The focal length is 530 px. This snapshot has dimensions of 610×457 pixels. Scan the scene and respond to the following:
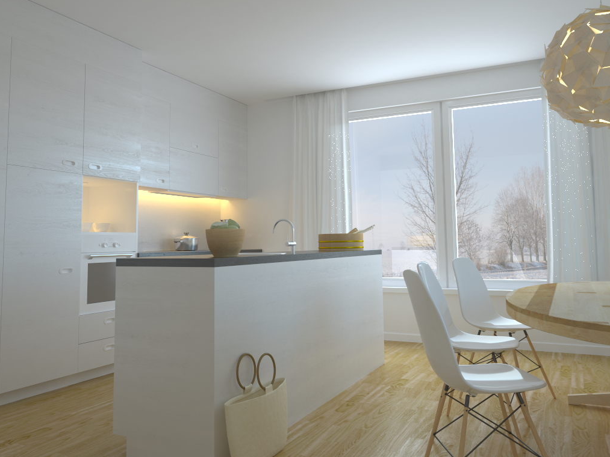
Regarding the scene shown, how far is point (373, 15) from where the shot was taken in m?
3.89

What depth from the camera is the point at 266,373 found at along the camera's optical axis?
2811mm

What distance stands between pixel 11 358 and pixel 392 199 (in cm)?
376

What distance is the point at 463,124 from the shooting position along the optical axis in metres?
5.37

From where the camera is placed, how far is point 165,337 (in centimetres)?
254

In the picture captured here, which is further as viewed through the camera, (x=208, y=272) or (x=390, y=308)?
(x=390, y=308)

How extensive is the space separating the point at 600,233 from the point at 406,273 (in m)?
3.29

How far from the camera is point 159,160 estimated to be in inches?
198

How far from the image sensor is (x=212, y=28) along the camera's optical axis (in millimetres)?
4091

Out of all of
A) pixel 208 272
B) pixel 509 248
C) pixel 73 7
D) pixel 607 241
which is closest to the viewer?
pixel 208 272

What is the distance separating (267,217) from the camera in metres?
6.26

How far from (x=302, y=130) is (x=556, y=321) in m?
4.38

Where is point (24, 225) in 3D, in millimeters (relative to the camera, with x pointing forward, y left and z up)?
(3554, 1862, 19)

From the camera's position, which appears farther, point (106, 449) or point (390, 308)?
point (390, 308)

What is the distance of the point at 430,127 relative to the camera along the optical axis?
5522mm

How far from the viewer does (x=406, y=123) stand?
5.64 m

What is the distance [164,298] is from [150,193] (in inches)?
124

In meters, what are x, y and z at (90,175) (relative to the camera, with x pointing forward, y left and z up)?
(4.04, 1.63, 0.41)

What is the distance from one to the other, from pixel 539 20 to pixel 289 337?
10.1 feet

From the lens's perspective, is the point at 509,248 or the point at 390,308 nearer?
the point at 509,248

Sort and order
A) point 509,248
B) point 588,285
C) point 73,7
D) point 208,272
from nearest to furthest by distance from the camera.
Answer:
point 208,272
point 588,285
point 73,7
point 509,248

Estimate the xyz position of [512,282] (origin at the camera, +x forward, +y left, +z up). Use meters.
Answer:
(5.13, -1.98, -0.52)

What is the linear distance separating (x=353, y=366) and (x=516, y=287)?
2.09 meters
